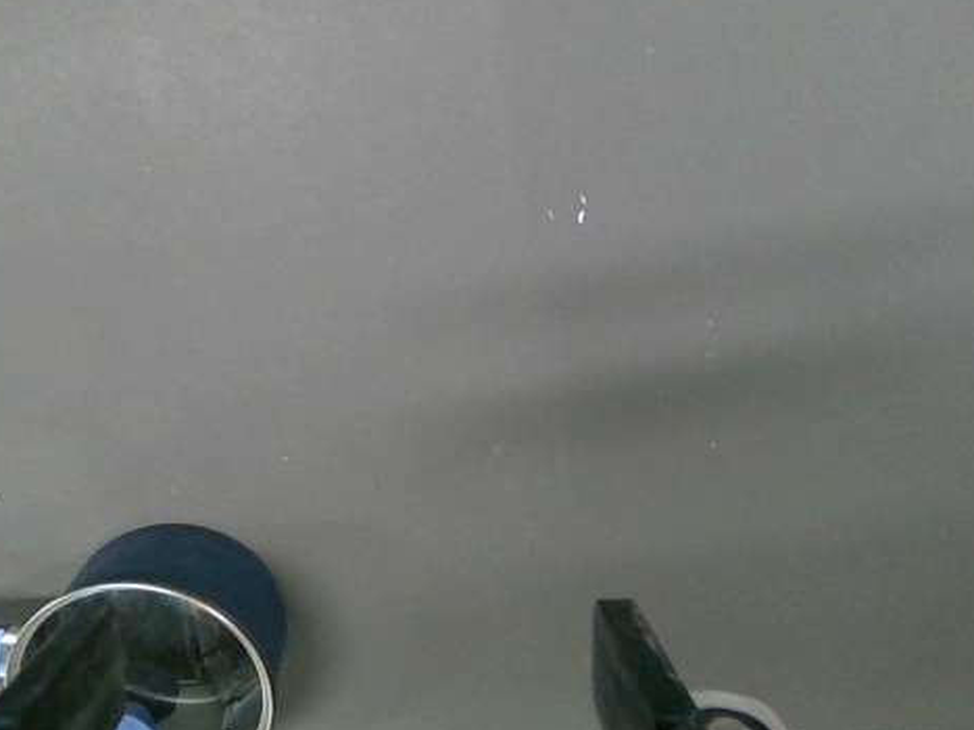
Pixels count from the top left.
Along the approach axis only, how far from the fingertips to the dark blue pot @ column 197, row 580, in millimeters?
approximately 350 millimeters
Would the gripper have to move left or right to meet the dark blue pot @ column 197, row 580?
left
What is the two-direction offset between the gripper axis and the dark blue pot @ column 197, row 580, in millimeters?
left by 130 millimeters / down by 120 millimeters
